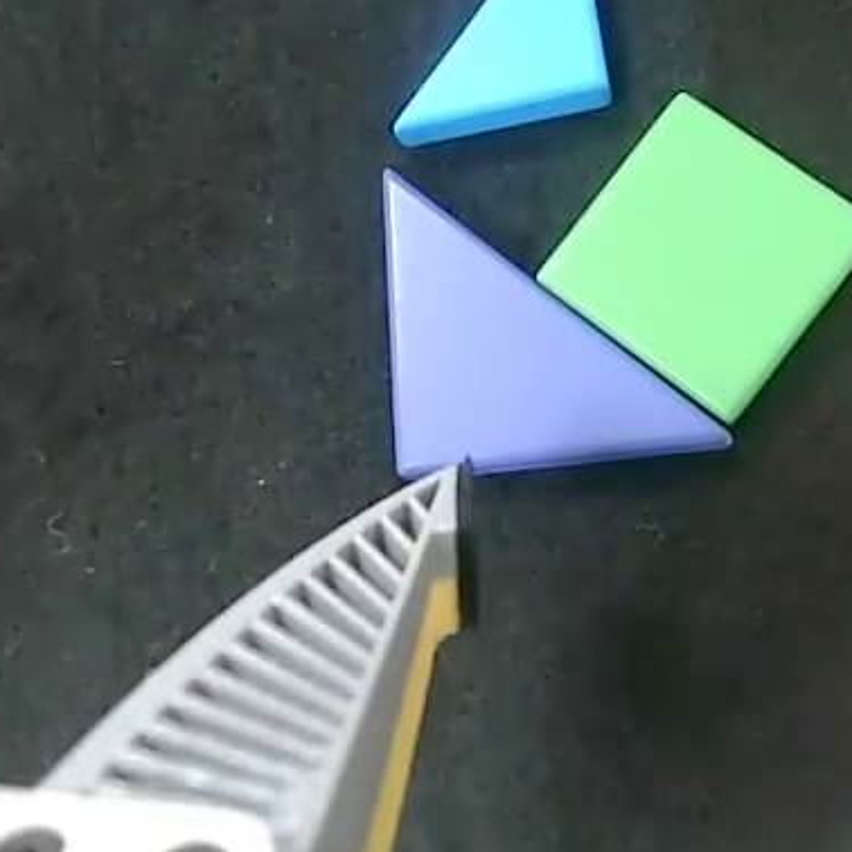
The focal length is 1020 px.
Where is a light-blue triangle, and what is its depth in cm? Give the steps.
Pixel: (521, 37)
Edges: (476, 9), (604, 105)
Size in pixels = √((604 − 476)² + (105 − 9)²) = 160 px
True size ≈ 2.5 cm
Distance = focal length × true size ÷ size in pixels = 1020 × 2.5 ÷ 160 = 15.9 cm
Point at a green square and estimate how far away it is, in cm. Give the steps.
Pixel: (708, 258)
Edges: (610, 178), (807, 326)
Size in pixels = √((807 − 610)² + (326 − 178)²) = 246 px
True size ≈ 3.4 cm
Distance = focal length × true size ÷ size in pixels = 1020 × 3.4 ÷ 246 = 14.1 cm
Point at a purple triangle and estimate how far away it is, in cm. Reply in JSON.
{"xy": [492, 368], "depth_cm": 14.2}
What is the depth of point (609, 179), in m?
0.156
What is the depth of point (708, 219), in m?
0.141
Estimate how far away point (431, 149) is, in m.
0.163
